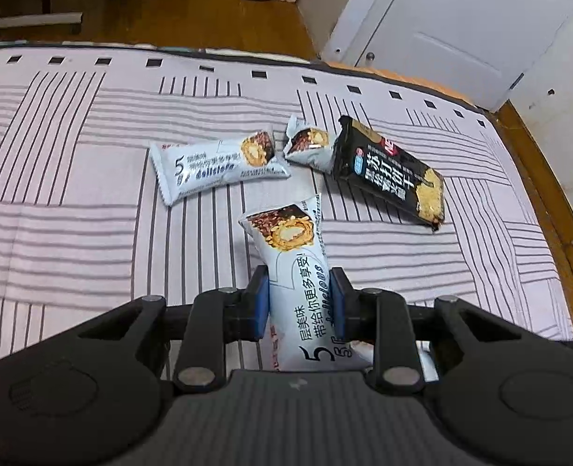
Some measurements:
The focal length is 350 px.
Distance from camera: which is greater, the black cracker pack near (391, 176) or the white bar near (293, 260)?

The black cracker pack is further away.

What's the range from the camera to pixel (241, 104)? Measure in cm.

It's roughly 30.9 centimeters from the lens.

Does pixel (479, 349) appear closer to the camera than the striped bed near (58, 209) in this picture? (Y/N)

Y

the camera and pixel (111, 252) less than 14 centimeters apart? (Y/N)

N

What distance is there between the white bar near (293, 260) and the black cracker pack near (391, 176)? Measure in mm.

Just about 161 millimeters.

